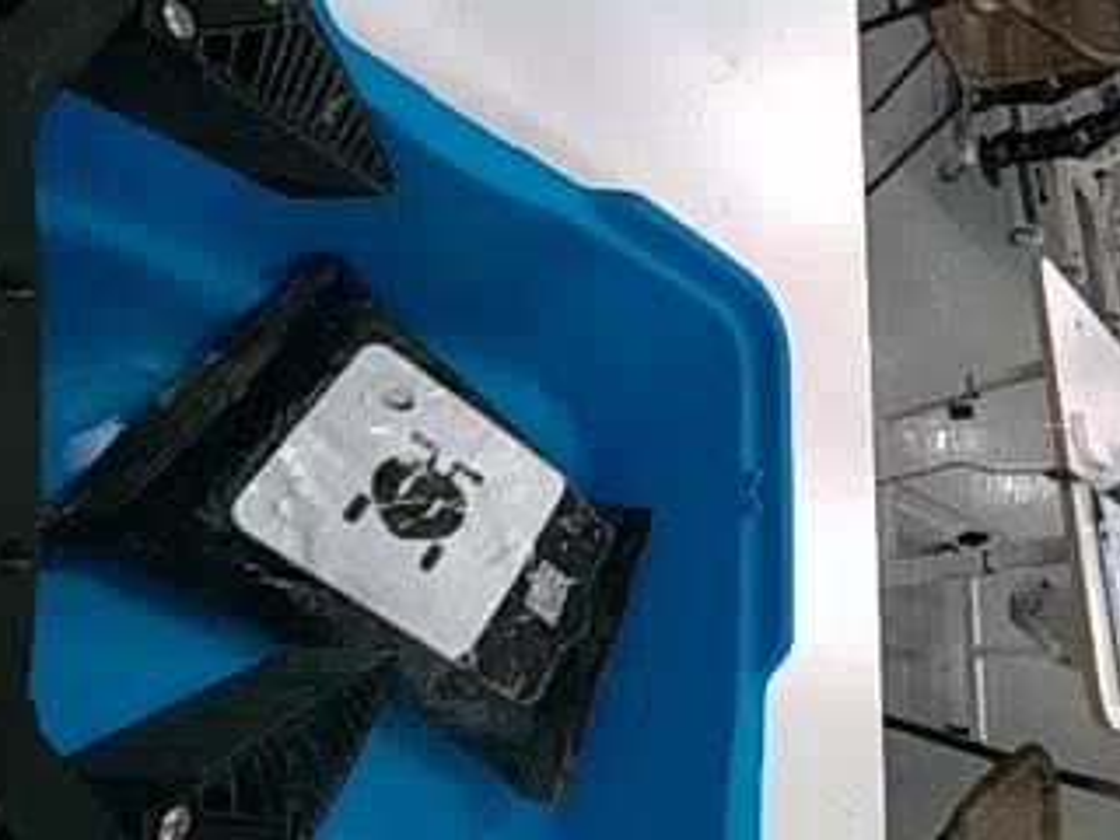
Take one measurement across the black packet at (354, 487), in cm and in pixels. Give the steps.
True size ≈ 13.5 cm
Opposite edges: (168, 390), (618, 624)
Apparent size = √((618 - 168)² + (624 - 390)²) = 507 px
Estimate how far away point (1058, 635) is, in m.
1.233
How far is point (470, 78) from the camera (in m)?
0.280
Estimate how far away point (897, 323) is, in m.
2.299
